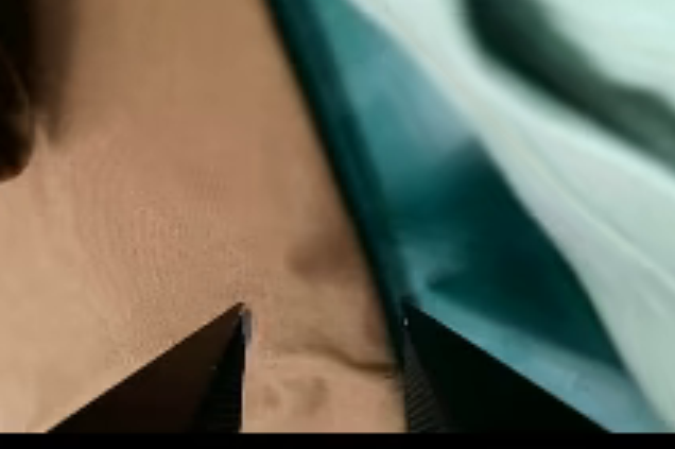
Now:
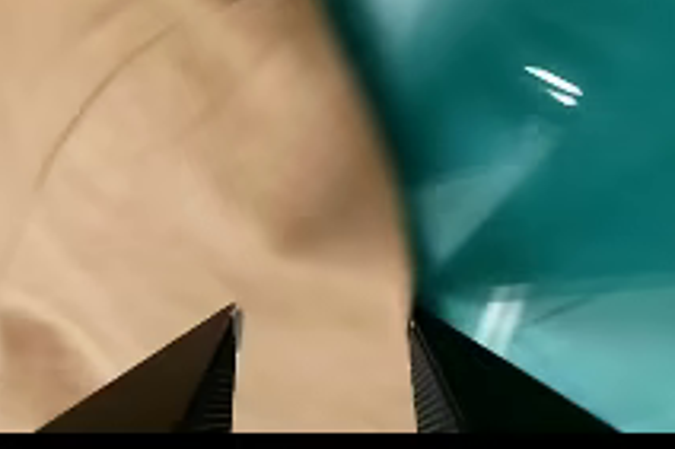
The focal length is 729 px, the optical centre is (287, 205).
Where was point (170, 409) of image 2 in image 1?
on the gripper
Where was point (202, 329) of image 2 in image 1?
on the gripper
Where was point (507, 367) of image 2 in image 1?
on the gripper
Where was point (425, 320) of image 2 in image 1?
on the gripper
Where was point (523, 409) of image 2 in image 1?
on the gripper
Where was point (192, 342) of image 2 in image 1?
on the gripper
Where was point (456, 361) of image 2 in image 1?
on the gripper
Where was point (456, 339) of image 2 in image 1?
on the gripper
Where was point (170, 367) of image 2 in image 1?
on the gripper
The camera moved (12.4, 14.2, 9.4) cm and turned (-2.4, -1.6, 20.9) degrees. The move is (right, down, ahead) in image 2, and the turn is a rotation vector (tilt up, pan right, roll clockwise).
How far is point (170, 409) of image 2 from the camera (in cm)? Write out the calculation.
Match in image 1: it moves with the camera, so can't triangulate
Estimated depth ≈ 13.8 cm
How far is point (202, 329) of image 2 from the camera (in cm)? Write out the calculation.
Match in image 1: it moves with the camera, so can't triangulate
Estimated depth ≈ 17.6 cm
